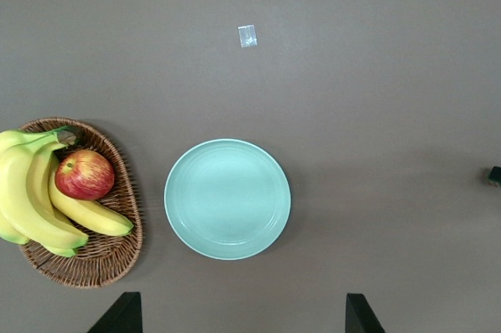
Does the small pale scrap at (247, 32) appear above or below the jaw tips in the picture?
above
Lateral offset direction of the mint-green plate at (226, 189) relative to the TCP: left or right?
left
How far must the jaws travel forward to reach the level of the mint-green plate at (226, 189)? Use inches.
approx. 15.5 inches
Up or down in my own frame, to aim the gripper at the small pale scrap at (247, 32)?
up
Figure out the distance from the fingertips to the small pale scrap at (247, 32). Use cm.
approx. 43.8 centimeters
